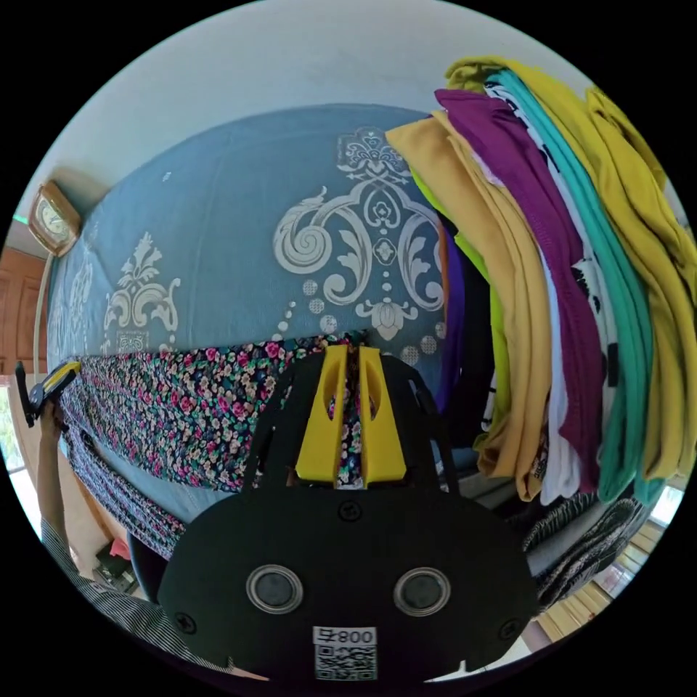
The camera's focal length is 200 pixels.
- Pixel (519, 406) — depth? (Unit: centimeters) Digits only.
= 6.7
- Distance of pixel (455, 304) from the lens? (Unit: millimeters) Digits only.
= 133
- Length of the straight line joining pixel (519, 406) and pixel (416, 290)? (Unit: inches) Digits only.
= 4.8
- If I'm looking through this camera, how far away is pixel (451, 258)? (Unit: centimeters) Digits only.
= 13.6
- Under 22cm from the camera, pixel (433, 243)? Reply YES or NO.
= YES
